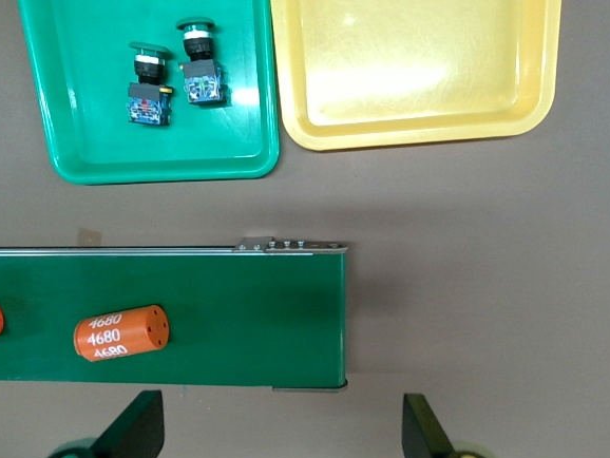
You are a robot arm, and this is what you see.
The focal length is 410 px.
in the image, relative to the yellow tray at 376,73, is the orange cylinder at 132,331 left or right?
left
From what you can see on screen, is the yellow tray at 376,73 up or down from the orange cylinder?
up
Is the orange cylinder skinnier than 6 cm?
yep
